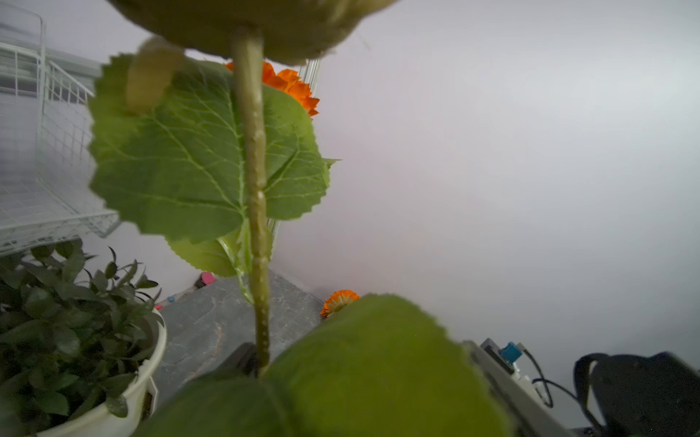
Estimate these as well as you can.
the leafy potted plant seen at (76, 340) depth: 0.210 m
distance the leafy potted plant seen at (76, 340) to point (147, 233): 0.248 m
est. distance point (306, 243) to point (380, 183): 0.276 m
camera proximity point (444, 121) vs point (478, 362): point (478, 362)
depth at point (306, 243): 0.721 m
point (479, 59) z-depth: 0.495 m
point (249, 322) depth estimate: 0.532 m
